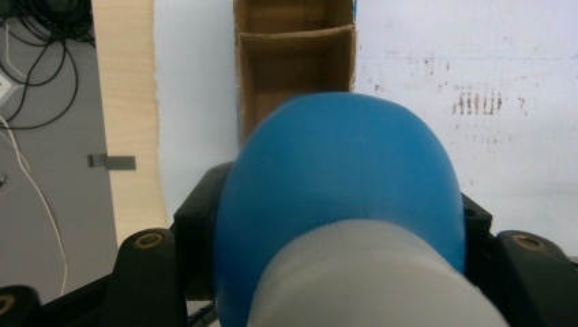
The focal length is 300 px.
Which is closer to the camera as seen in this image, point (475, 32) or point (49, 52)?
point (475, 32)

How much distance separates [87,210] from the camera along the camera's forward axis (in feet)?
3.643

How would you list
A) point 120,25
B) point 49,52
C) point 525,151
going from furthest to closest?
point 49,52, point 525,151, point 120,25

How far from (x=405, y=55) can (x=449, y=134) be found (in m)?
0.131

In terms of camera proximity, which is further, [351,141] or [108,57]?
[108,57]

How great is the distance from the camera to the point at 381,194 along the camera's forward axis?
0.069 m

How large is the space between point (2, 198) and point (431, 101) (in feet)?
4.766

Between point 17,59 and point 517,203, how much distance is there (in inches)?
57.37

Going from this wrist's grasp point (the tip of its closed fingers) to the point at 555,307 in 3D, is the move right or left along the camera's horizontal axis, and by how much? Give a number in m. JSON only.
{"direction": "right", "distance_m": 0.037}

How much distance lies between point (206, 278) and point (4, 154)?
4.628ft

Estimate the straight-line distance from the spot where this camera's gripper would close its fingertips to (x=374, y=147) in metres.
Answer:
0.044

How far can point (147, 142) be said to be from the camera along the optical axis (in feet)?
1.427

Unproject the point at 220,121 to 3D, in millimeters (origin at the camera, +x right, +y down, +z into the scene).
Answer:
(-98, -61, 423)

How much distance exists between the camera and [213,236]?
78 millimetres

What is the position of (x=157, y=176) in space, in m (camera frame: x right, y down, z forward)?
(-0.198, 0.018, 0.444)

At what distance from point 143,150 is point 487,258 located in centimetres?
45.2

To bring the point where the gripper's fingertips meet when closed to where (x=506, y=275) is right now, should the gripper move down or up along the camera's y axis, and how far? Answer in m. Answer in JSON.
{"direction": "down", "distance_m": 0.017}

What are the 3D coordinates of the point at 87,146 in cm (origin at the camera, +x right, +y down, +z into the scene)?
(-73.1, -6.5, 106.8)

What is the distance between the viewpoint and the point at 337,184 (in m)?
0.069

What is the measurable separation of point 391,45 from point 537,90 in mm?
225

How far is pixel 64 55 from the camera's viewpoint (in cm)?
100.6

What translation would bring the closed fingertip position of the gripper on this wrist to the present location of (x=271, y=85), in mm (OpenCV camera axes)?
(-33, -116, 293)

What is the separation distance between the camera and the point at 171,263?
0.063 m

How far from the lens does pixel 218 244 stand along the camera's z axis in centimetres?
7.5

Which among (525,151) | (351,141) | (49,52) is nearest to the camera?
(351,141)

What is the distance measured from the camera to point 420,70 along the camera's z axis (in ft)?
1.352

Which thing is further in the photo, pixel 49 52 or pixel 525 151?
pixel 49 52
